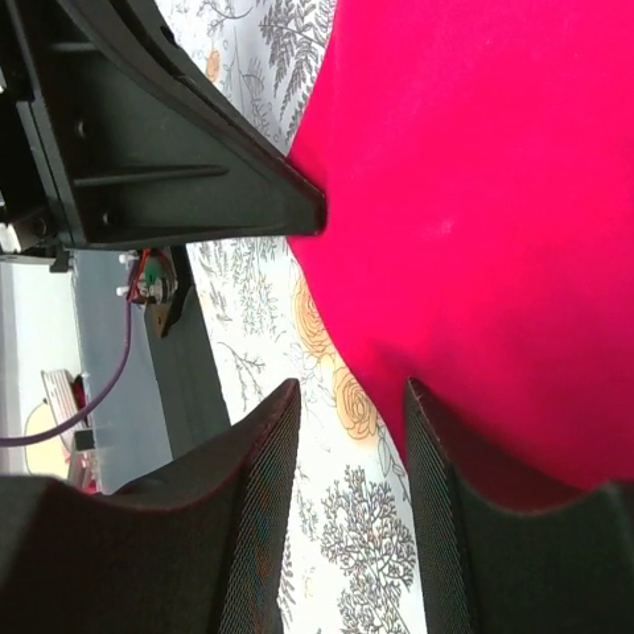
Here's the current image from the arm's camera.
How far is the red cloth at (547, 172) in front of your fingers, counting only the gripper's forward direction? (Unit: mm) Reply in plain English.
The red cloth: 12 mm.
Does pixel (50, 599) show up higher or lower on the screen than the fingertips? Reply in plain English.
Pixel (50, 599) is lower in the image.
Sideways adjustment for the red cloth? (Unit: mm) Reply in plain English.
Around 41 mm right.
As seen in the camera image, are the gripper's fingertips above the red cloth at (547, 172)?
No.
